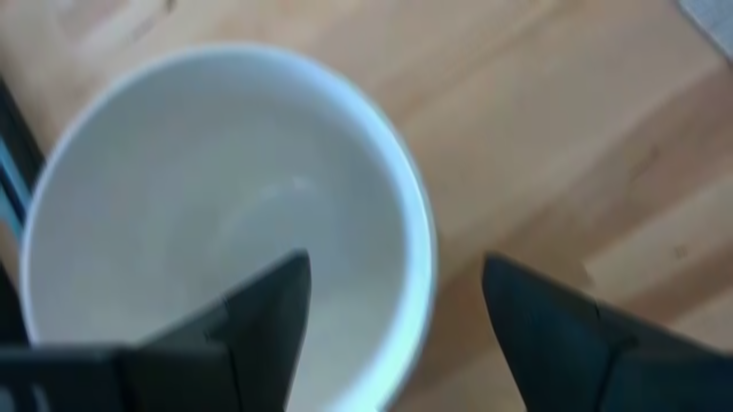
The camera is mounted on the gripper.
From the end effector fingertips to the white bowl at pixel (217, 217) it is 128mm.
